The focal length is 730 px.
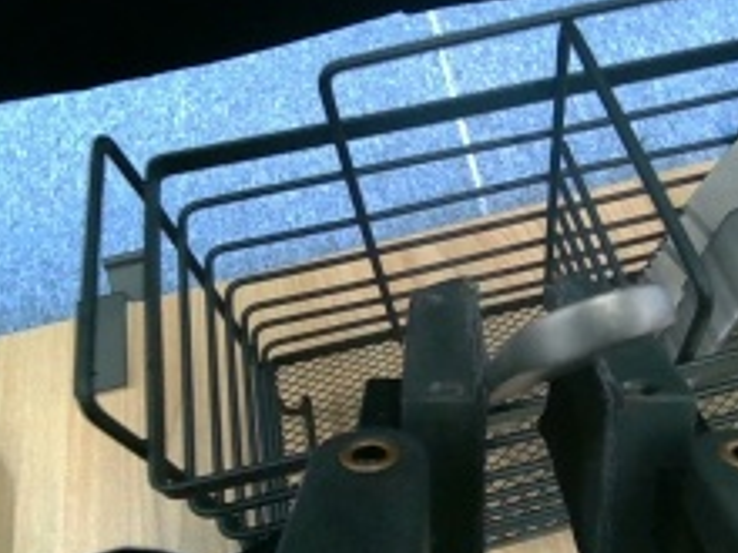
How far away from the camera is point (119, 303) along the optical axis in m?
0.317

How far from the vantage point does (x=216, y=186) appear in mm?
1217

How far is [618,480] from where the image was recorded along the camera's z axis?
2.91 inches

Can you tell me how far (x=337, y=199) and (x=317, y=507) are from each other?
1141mm

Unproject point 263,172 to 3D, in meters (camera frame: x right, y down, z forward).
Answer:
(-0.166, -0.168, 1.212)

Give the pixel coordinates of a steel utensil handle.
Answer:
(578,336)

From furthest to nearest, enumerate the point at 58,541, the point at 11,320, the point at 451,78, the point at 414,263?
the point at 451,78 > the point at 11,320 > the point at 414,263 > the point at 58,541

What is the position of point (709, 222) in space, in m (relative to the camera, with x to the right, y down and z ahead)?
(0.094, -0.015, 0.193)

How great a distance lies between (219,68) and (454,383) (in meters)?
1.376

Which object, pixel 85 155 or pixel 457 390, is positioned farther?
pixel 85 155

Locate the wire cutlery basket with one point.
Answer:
(243, 313)

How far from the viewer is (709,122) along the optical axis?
42.95 inches

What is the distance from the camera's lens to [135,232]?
1.183 meters

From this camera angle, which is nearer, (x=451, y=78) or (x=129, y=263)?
(x=129, y=263)

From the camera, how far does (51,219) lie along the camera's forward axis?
1.225 metres

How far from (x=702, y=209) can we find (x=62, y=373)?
9.76 inches

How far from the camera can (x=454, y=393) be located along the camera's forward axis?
77 millimetres

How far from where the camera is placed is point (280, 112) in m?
1.286

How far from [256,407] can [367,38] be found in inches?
47.83
